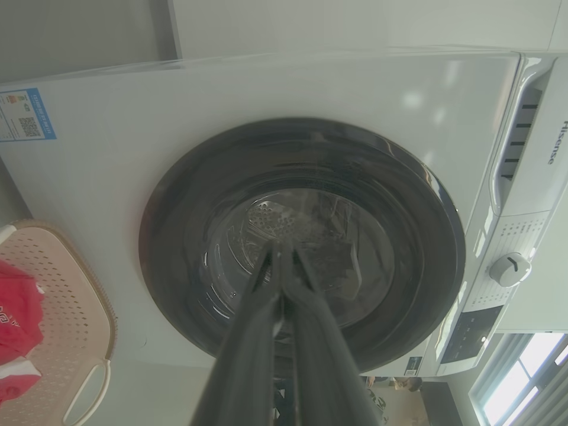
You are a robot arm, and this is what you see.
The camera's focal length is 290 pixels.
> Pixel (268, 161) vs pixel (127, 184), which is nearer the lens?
Pixel (268, 161).
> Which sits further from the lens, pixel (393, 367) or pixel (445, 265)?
Pixel (393, 367).
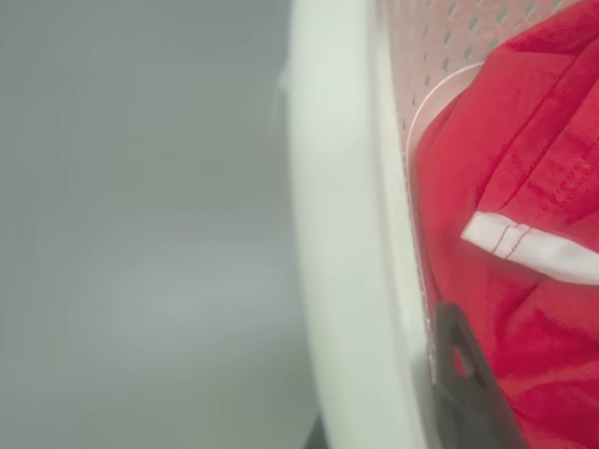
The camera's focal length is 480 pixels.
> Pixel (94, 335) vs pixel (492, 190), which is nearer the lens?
Pixel (492, 190).
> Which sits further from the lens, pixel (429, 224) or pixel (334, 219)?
Pixel (429, 224).
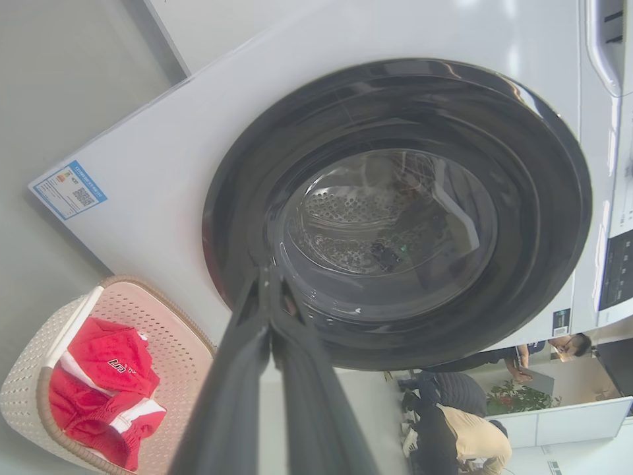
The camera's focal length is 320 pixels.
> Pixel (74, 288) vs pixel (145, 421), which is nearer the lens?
Pixel (145, 421).
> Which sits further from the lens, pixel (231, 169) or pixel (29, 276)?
Pixel (29, 276).
